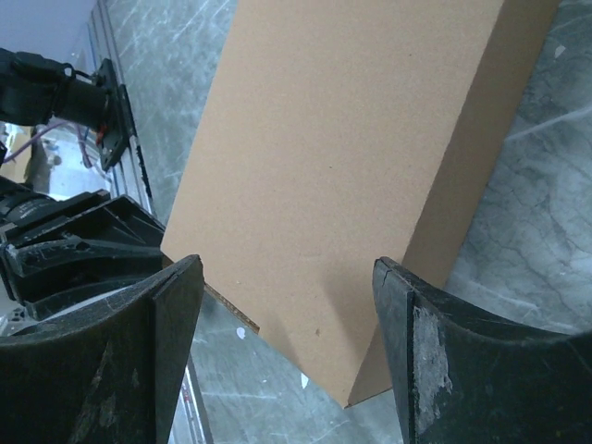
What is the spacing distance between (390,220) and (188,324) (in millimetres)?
89

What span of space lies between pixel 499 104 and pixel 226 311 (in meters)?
0.25

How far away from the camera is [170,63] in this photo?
44.4 cm

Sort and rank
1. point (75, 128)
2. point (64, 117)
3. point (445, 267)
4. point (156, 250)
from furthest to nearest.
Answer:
point (75, 128)
point (64, 117)
point (156, 250)
point (445, 267)

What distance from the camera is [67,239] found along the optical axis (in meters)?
0.28

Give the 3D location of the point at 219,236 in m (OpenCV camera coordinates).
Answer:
(-0.051, 0.010, 0.225)

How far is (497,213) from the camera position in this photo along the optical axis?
0.18 meters

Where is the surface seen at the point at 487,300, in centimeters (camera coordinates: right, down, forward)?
(9.2, 4.0, 18.0)

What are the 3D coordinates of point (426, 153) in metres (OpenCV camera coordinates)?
(0.050, -0.027, 0.145)

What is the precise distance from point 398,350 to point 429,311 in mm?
33

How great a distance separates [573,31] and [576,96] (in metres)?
0.03

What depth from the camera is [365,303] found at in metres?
0.15

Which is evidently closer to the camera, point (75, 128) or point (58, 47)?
point (75, 128)

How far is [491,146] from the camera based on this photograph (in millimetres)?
171

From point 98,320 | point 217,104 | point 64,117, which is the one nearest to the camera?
point 98,320

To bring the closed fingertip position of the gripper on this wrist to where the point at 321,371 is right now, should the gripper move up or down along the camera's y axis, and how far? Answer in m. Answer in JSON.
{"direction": "down", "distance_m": 0.052}

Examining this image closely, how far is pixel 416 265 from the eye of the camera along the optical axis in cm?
15.6

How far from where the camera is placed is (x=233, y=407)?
0.29m

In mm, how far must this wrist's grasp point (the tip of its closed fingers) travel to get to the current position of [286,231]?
41

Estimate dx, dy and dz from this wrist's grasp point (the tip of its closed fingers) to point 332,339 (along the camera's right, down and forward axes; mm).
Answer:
(16, 36, 12)

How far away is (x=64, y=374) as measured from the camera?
0.06 metres

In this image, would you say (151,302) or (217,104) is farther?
(217,104)

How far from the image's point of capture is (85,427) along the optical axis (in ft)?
0.23

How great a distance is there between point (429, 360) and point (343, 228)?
0.280 ft

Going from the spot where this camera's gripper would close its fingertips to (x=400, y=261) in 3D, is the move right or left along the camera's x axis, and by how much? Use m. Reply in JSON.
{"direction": "right", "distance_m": 0.042}

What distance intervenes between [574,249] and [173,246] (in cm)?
23.3

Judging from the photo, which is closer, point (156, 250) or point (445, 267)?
point (445, 267)
